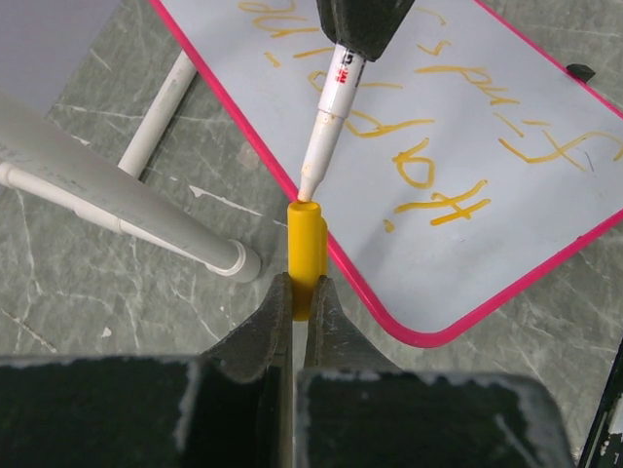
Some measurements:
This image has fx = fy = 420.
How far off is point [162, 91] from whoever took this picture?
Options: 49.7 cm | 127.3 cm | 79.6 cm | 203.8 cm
49.7 cm
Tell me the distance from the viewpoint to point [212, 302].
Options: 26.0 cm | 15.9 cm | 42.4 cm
42.4 cm
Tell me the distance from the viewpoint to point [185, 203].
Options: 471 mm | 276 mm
471 mm
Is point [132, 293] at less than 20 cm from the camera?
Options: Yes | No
No
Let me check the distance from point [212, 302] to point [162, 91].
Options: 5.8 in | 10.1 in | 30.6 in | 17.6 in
10.1 in
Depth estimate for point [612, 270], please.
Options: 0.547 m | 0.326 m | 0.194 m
0.326 m
